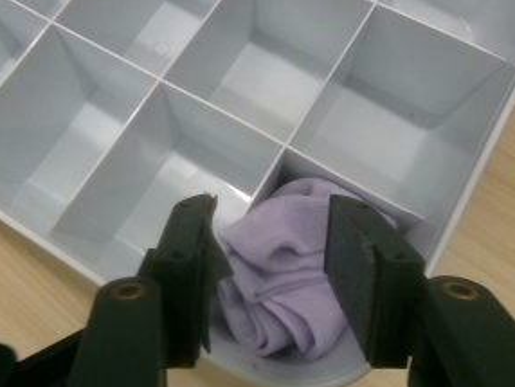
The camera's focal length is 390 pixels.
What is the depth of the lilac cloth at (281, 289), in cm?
15.1
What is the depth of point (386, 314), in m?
0.071
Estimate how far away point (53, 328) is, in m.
0.198
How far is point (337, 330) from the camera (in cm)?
14.2
